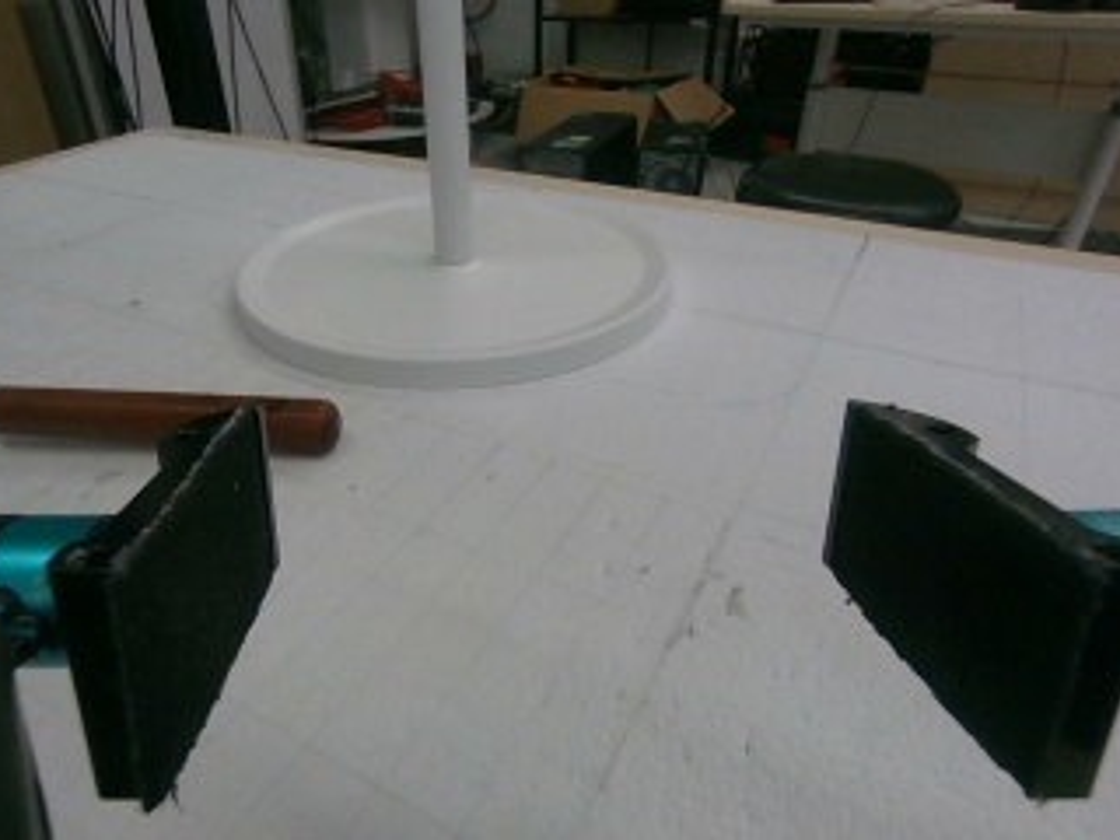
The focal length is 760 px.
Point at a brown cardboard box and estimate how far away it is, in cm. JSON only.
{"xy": [687, 99], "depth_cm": 256.0}
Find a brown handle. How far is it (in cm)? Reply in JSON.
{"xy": [57, 411], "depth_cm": 25.9}
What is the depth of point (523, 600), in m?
0.20
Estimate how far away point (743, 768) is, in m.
0.16
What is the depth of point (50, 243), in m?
0.45
